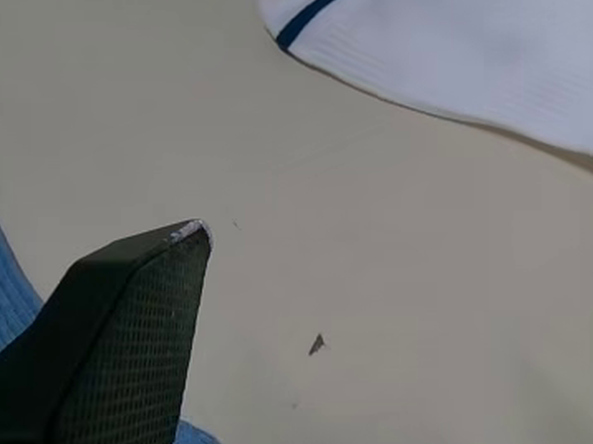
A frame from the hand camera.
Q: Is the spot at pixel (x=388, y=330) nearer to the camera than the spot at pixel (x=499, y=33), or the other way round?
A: The spot at pixel (x=388, y=330).
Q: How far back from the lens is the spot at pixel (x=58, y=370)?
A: 6.4 centimetres.
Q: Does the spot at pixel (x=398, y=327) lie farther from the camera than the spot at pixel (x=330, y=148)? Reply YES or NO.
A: NO.
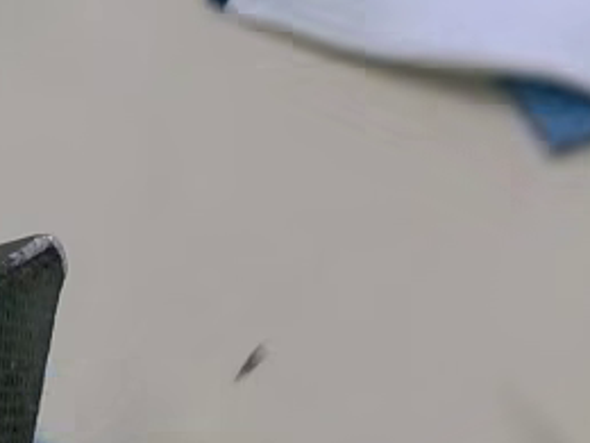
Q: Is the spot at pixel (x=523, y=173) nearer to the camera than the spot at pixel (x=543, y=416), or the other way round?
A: The spot at pixel (x=543, y=416).
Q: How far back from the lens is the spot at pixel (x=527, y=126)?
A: 22.3 centimetres.
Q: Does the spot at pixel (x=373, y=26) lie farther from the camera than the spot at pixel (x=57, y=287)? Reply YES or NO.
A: YES.
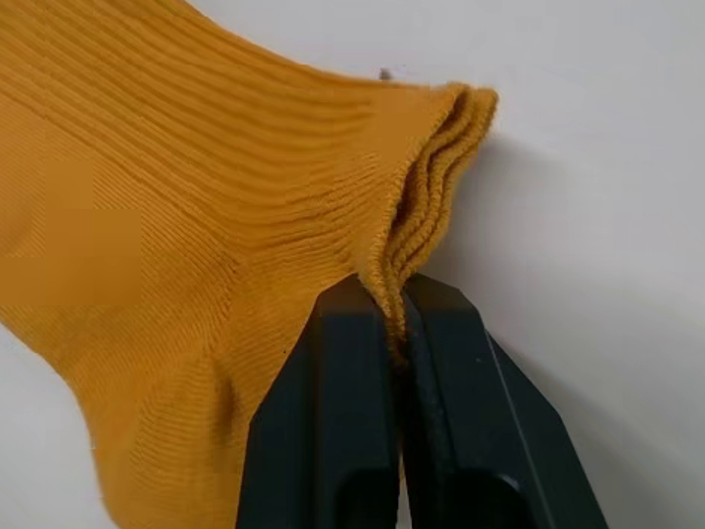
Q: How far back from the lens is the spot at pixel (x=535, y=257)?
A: 11.7 centimetres.
